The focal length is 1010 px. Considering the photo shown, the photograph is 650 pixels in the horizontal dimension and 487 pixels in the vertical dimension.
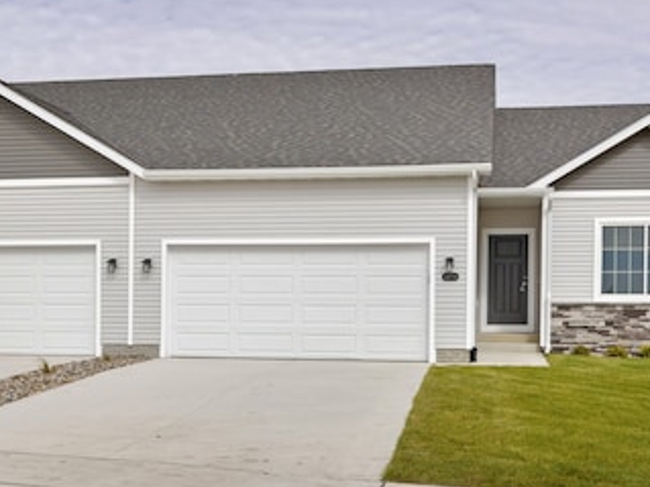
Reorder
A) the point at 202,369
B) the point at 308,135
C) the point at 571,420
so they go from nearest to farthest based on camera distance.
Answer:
the point at 571,420, the point at 202,369, the point at 308,135

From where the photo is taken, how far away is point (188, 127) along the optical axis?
845 inches

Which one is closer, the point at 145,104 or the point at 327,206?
the point at 327,206

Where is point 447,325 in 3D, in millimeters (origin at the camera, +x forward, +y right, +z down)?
(18367, 2185, 1467)

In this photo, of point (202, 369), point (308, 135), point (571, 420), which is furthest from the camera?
point (308, 135)

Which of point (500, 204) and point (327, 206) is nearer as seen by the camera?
point (327, 206)

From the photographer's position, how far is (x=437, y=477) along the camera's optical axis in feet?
30.2

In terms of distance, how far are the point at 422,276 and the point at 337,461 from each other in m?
8.97

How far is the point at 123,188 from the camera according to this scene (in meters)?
19.2

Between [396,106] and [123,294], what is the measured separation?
7247mm

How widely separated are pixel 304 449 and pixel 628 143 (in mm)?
13555

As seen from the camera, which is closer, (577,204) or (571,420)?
(571,420)

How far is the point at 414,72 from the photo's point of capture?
79.9 ft

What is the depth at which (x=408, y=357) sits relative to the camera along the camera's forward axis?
60.5 ft

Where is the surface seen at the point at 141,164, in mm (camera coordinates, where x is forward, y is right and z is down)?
(19288, -3555, -1542)

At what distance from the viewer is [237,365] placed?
17.5 m

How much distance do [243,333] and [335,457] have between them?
8.95 meters

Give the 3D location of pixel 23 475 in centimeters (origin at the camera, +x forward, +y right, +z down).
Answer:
(896, -274, 211)

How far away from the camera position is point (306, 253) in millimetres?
18738

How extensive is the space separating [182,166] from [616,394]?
900 centimetres

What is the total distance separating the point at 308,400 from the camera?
13.6 metres

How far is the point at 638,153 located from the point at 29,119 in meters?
12.5

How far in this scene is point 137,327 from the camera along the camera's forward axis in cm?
1896
